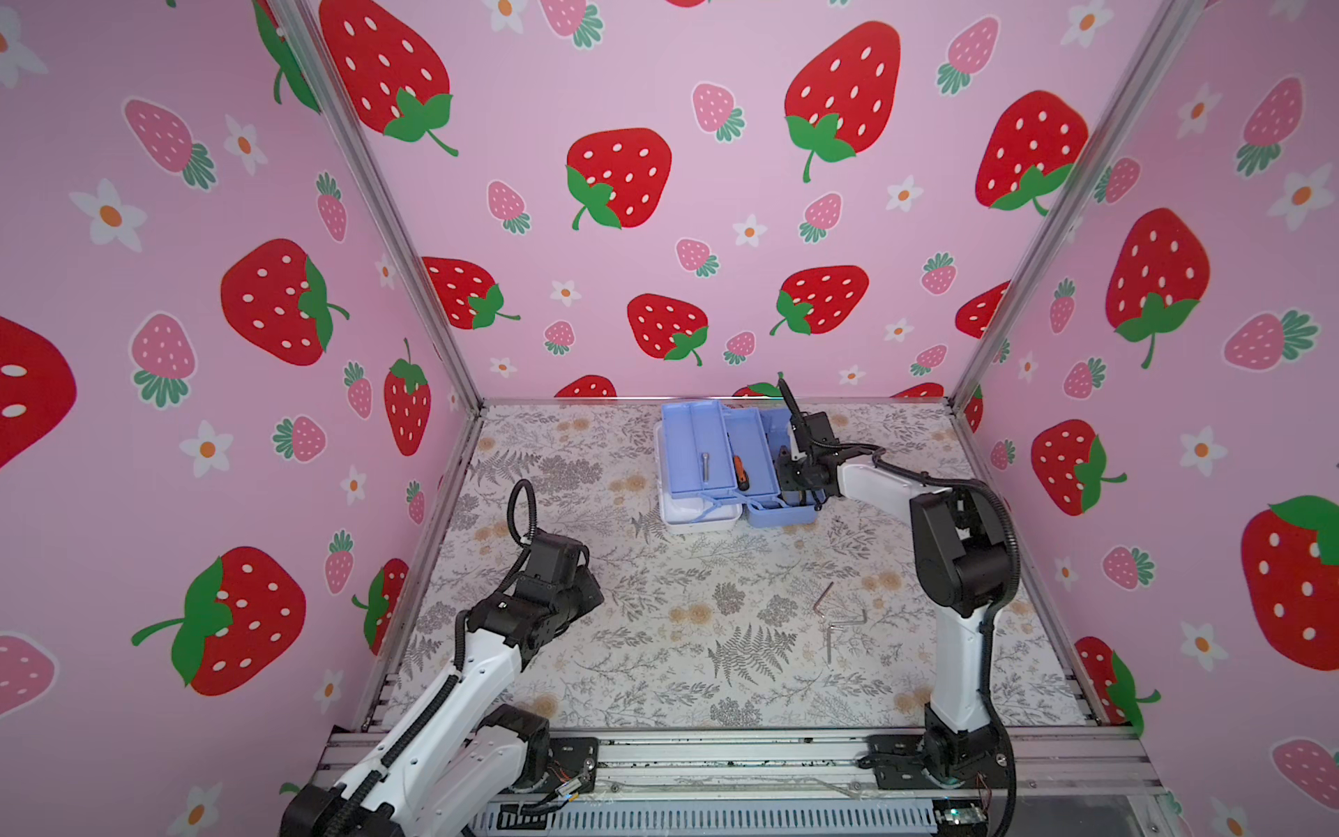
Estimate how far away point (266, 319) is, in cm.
66.0
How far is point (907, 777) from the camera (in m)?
0.74
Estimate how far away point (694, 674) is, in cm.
84.8
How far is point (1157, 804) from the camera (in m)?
0.73
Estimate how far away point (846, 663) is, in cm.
85.3
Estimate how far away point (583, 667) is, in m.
0.85
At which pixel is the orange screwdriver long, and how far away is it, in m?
(740, 469), 1.000 m
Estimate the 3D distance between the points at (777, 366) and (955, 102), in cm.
57.8
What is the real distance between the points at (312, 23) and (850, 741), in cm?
129.8
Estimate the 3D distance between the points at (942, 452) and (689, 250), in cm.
71.2
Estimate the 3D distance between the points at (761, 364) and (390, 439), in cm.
78.7
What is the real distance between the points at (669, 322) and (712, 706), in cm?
75.4
